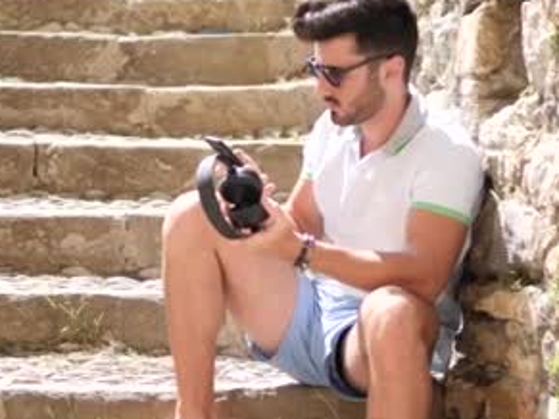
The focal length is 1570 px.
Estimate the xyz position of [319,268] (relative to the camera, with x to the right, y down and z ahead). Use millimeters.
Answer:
(80, 117, 3127)

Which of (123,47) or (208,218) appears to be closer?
(208,218)

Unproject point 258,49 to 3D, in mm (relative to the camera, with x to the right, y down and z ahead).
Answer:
(-71, -541, 5296)

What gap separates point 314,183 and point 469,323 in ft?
1.50

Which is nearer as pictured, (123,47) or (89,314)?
(89,314)

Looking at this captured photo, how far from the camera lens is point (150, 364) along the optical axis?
3907 millimetres

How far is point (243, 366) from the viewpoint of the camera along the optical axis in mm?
3869

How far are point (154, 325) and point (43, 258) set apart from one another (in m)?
0.49

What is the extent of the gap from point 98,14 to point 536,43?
8.94ft

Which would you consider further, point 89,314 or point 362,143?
point 89,314

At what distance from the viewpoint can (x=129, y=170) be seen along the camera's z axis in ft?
15.3

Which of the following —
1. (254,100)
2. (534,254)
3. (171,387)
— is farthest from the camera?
(254,100)

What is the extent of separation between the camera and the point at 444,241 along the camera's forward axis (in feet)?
10.2

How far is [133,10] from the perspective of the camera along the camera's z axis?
558cm

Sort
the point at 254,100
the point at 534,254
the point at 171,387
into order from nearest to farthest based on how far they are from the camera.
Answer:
the point at 534,254, the point at 171,387, the point at 254,100

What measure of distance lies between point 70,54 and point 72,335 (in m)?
1.52

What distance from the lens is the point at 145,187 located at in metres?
4.67

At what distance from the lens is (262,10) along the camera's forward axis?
557 cm

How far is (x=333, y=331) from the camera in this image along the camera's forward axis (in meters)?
3.27

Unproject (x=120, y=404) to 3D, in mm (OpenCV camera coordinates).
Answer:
(-366, 448, 3599)

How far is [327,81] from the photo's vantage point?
10.5 ft

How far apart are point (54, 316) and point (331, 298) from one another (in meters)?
0.95

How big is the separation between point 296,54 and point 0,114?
3.32ft
